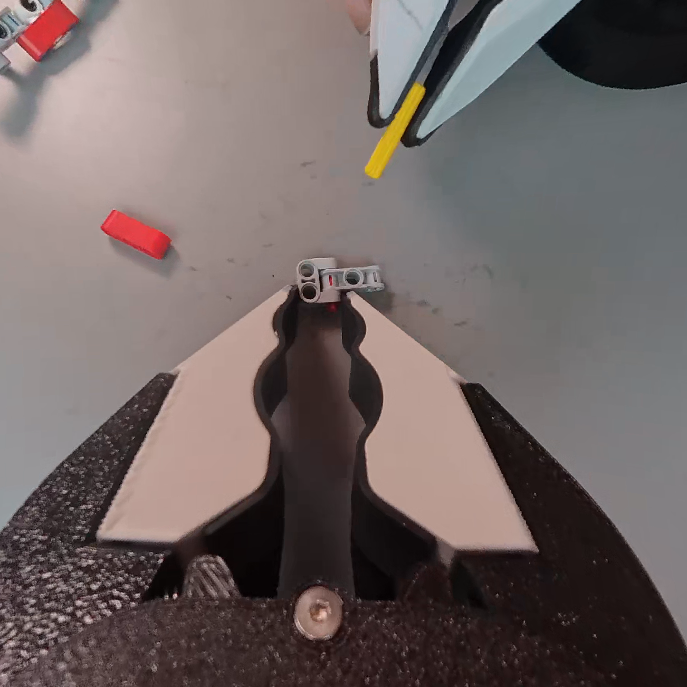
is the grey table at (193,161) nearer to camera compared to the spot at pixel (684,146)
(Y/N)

Y

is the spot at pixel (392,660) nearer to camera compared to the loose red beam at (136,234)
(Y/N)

Y

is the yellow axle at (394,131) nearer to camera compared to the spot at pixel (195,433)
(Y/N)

N

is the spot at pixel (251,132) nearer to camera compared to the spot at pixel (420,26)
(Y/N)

N

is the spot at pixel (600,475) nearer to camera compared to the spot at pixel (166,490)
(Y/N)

N

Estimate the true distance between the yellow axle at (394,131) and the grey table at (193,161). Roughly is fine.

4 in

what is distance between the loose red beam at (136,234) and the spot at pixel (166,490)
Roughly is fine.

4 in

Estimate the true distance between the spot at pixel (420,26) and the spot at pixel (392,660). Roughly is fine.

5 in

